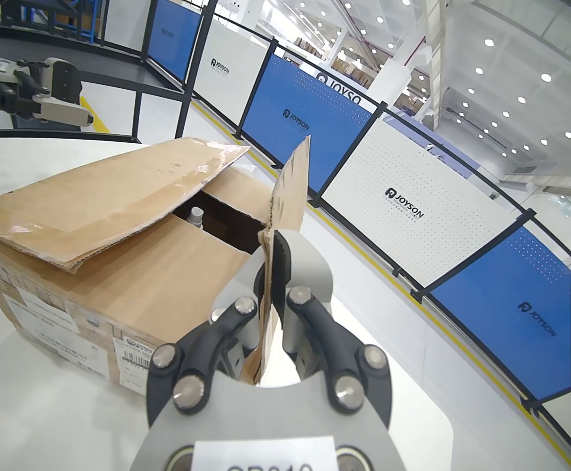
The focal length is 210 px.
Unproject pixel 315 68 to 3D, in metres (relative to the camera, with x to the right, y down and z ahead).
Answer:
(0.424, -1.815, 2.187)

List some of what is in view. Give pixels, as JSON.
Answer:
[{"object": "grey bottle cap", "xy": [196, 217]}, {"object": "shipping label", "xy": [134, 357]}]

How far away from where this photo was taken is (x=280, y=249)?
0.110 metres

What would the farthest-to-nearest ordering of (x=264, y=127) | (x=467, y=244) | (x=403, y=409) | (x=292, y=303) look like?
(x=264, y=127) > (x=467, y=244) > (x=403, y=409) > (x=292, y=303)

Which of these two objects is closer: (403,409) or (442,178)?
(403,409)

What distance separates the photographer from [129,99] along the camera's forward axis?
2190mm

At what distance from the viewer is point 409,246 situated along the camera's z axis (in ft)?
6.830

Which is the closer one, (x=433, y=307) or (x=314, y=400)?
(x=314, y=400)

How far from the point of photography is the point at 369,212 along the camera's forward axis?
7.341 feet

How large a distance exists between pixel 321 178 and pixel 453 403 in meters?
2.185

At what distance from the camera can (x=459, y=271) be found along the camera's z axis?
1.866 meters

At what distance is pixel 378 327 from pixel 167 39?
4571 mm

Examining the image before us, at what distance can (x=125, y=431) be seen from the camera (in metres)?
0.213

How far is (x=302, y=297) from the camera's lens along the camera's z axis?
3.36 inches

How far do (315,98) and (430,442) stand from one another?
2667mm

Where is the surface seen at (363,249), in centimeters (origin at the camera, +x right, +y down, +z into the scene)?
(91.5, 12.6, 223.9)

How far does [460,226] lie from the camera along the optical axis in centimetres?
178.9

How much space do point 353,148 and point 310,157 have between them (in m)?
0.505
